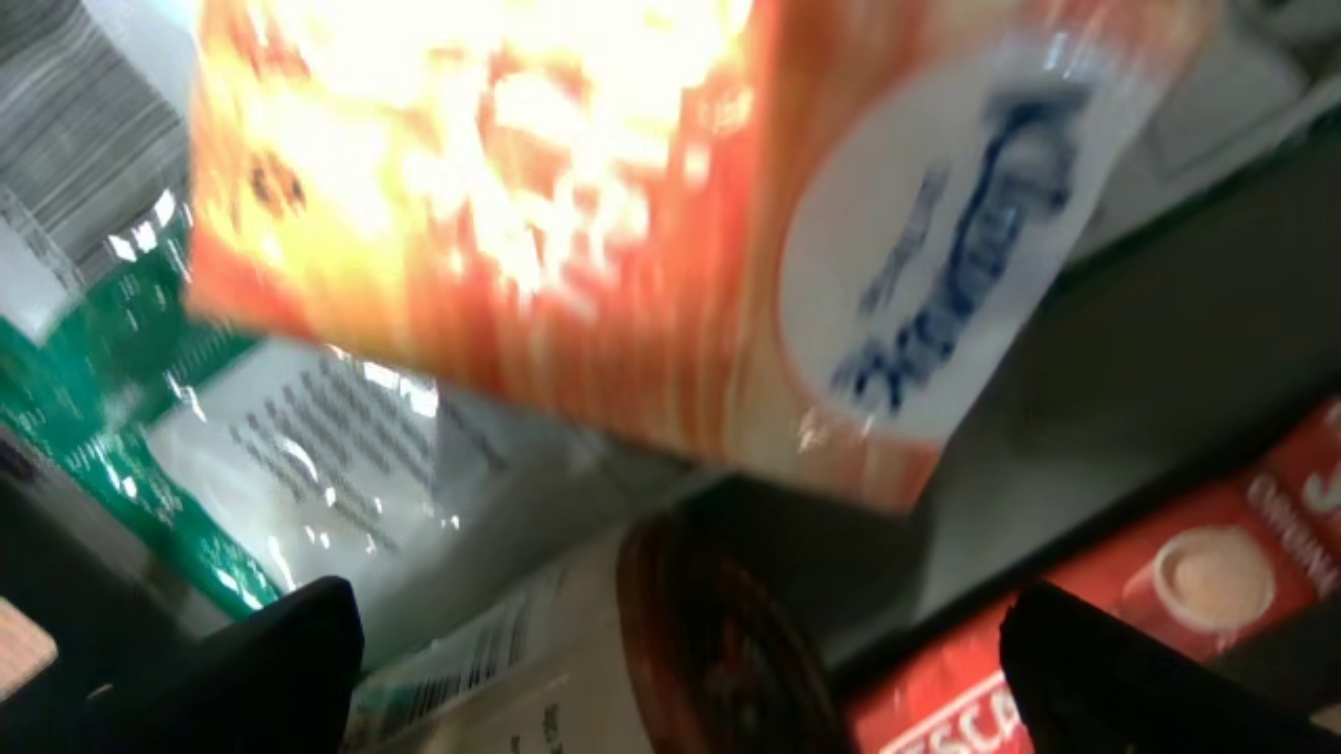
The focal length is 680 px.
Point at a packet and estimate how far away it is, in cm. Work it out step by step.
Location: (692, 218)
Opposite edges: (193, 254), (1065, 254)
Size in the image = 1065 − 193 = 872 px
Actual size ≈ 7.6 cm
Depth = focal length × actual size ÷ size in the image = 680 × 7.6 ÷ 872 = 5.9 cm
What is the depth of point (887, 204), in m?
0.055
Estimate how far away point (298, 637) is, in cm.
8.4
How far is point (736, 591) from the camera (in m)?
0.115
